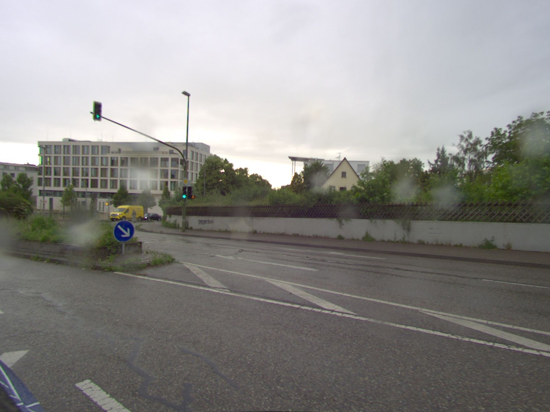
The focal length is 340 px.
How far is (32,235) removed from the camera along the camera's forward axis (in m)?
11.8

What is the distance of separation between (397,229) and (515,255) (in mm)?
4557

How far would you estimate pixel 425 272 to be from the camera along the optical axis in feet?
44.6

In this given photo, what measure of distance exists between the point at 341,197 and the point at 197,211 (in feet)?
41.2

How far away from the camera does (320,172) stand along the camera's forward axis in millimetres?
76290

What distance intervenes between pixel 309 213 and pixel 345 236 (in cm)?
245

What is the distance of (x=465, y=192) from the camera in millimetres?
14519

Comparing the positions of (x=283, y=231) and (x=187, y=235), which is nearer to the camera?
(x=283, y=231)

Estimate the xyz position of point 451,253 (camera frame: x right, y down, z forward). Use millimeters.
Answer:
(5885, 1541, 11437)

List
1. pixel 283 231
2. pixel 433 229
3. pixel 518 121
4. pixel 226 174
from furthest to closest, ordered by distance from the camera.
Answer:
pixel 226 174 > pixel 518 121 > pixel 283 231 > pixel 433 229

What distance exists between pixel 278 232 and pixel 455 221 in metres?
9.08

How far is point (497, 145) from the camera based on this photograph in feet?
148

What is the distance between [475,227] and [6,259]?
51.8 ft

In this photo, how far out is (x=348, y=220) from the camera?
1620cm

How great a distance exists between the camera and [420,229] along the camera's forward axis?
45.6 feet

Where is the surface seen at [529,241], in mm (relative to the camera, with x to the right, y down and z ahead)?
(8510, 1148, 11445)

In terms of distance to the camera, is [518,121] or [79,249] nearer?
[79,249]

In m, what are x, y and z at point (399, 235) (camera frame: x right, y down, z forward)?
(5.29, 1.19, 14.49)

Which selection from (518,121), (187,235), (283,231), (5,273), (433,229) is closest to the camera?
(5,273)

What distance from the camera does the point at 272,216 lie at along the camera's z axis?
65.3 feet

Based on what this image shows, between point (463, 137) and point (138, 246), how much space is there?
69.8 metres

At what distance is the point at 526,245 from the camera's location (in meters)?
11.5

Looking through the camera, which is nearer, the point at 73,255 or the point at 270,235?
the point at 73,255
